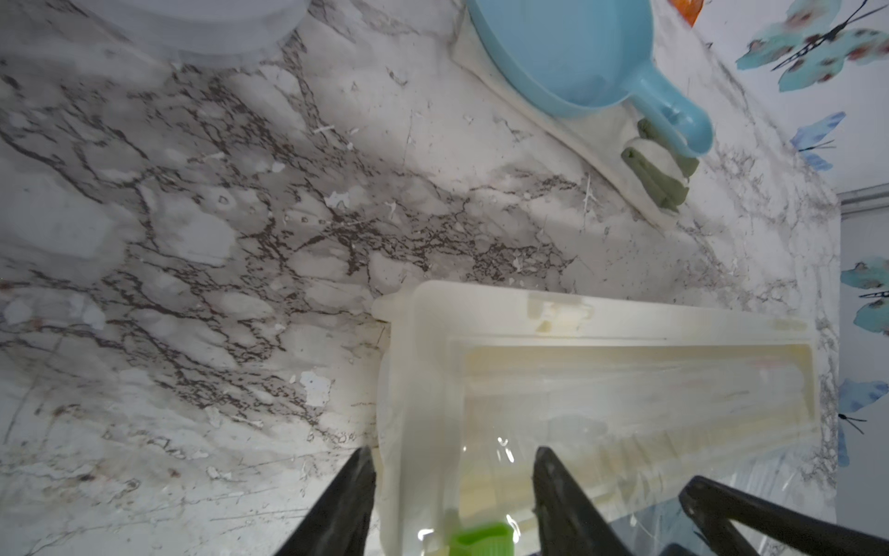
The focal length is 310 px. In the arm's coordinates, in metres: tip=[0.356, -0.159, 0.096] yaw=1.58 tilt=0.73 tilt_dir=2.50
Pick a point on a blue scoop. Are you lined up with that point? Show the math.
Blue scoop: pixel (569, 51)
Spot straight below the gripper: (437, 450)
Gap right in the image ≈ 0.136 m
Gap up in the image ≈ 0.224 m
Image right, in the arm's axes = (cos(yaw), sin(yaw)) = (cos(1.58), sin(1.58)) = (-0.009, 1.000)
Image up, in the arm's axes = (-sin(yaw), cos(yaw)) = (-1.000, -0.009)
Move = gap right × image right + gap up × image up = 0.136 × (-0.009, 1.000) + 0.224 × (-1.000, -0.009) = (-0.225, 0.134) m
New position = tip + move = (0.356, -0.159) + (-0.225, 0.134) = (0.131, -0.025) m
Distance to move = √((-0.225)² + 0.134²) = 0.262 m
Lined up (within 0.02 m)? 0.262 ≥ 0.02, so no
